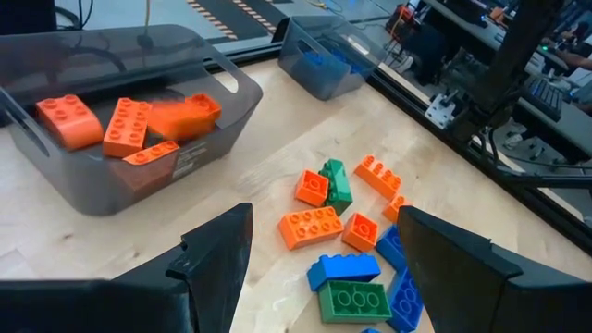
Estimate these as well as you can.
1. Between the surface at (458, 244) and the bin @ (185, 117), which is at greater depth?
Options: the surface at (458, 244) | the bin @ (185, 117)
the bin @ (185, 117)
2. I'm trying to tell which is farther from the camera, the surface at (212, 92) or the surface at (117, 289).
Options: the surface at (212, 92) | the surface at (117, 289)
the surface at (212, 92)
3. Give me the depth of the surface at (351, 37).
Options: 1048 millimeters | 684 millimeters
684 millimeters
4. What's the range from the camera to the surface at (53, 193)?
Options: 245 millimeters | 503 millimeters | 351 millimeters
245 millimeters
